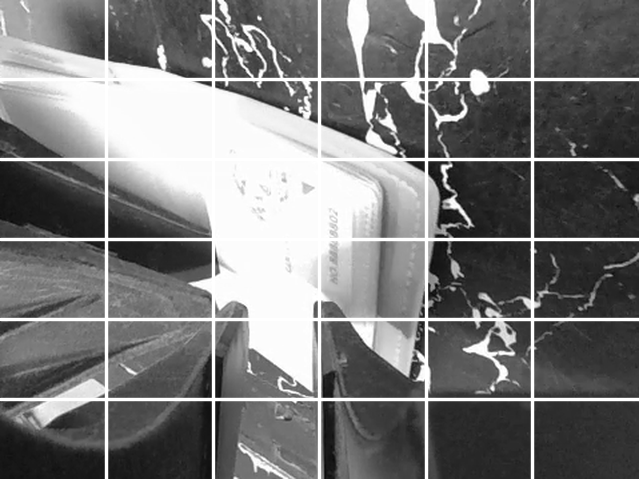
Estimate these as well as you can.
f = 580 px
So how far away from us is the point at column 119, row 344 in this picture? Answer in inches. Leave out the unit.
6.5
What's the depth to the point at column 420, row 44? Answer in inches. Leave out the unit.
4.3
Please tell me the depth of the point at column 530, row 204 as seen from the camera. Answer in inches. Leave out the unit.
4.5
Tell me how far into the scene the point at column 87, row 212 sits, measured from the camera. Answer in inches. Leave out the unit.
6.9
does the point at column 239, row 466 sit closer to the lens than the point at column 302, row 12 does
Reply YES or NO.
NO.
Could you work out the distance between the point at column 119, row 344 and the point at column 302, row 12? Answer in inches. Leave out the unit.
4.1
